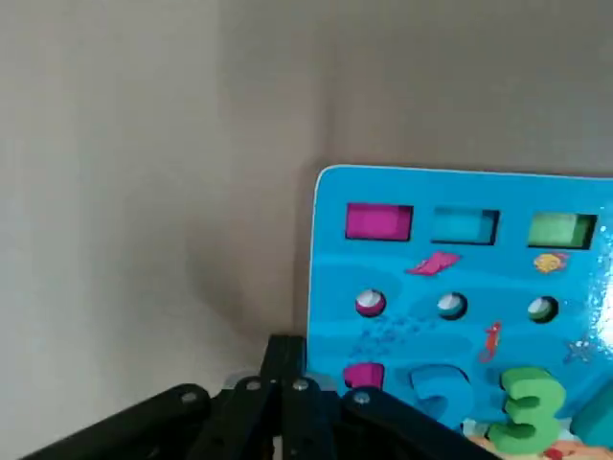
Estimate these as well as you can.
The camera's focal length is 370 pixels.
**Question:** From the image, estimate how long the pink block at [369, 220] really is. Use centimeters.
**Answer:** 2.3 cm

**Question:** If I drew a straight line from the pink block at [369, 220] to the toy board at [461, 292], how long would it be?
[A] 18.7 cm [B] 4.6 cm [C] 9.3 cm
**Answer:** B

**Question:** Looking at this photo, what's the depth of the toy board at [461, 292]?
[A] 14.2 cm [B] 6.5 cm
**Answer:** A

